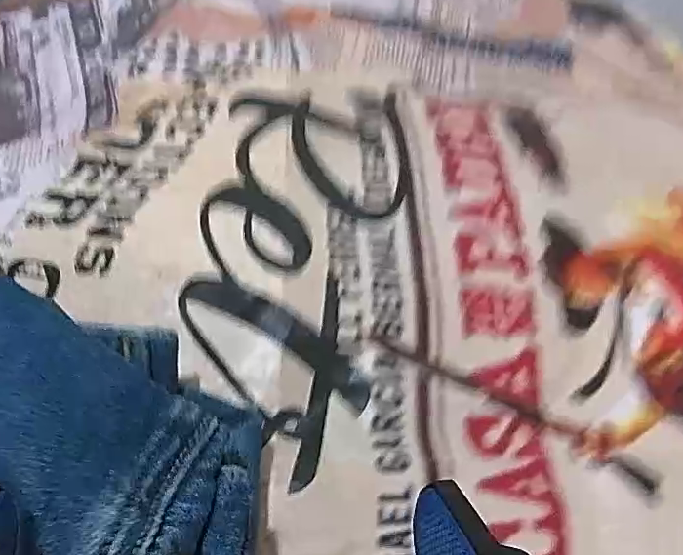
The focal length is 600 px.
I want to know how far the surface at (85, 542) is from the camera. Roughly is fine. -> 116 millimeters
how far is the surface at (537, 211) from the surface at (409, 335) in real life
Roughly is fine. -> 106 millimeters
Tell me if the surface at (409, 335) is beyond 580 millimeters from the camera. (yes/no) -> no
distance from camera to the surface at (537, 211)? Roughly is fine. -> 298 millimeters
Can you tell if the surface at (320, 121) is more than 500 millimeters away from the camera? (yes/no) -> no
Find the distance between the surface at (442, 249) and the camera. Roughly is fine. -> 272 millimeters
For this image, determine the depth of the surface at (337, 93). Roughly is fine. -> 341 millimeters
